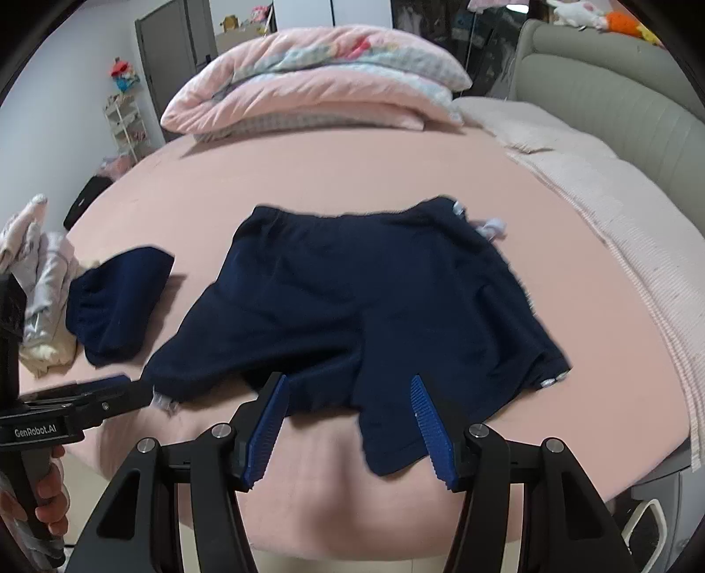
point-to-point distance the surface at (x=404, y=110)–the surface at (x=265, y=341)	73.8 cm.
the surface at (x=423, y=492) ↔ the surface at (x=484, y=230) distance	31.3 cm.
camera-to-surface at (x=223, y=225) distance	40.0 cm.
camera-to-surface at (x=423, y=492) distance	16.0 cm.
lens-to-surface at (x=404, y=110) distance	61.6 cm.
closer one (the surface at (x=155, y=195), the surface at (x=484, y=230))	The surface at (x=484, y=230).
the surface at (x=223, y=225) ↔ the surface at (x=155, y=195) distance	42.6 cm.
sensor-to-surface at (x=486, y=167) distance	47.7 cm.
